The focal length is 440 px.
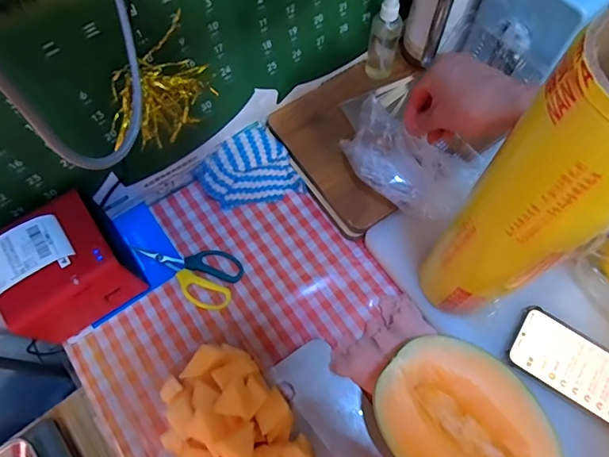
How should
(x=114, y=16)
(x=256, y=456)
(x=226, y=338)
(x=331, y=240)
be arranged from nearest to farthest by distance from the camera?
(x=114, y=16) → (x=256, y=456) → (x=226, y=338) → (x=331, y=240)

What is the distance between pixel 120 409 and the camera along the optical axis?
0.513m

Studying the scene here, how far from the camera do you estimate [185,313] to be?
0.557m

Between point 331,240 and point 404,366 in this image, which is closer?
point 404,366

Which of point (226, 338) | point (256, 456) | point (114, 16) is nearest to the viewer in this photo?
point (114, 16)

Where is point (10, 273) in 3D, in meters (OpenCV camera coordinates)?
(-0.296, 0.045, 0.444)

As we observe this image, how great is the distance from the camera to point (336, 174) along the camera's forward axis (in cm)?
59.1

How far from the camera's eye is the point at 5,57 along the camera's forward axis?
364 mm

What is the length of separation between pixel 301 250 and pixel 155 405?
0.256 meters

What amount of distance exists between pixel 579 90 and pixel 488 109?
0.575 feet

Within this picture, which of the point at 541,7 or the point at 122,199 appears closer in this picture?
the point at 541,7

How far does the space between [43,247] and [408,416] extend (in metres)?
0.410

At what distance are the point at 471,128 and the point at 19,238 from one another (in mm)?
461

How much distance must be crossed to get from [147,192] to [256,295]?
20.5cm

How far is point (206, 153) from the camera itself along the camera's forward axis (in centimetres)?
61.6

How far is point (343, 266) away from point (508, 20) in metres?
0.351

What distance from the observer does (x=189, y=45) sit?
0.478m

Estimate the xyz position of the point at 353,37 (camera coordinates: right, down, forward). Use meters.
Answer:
(0.068, -0.267, 0.616)

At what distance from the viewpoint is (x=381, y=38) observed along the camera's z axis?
0.593m

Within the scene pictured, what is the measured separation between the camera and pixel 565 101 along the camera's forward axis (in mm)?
227

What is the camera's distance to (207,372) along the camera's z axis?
483mm

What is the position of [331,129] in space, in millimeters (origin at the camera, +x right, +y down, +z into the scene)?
(38, -138, 614)

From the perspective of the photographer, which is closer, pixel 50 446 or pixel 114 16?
pixel 114 16
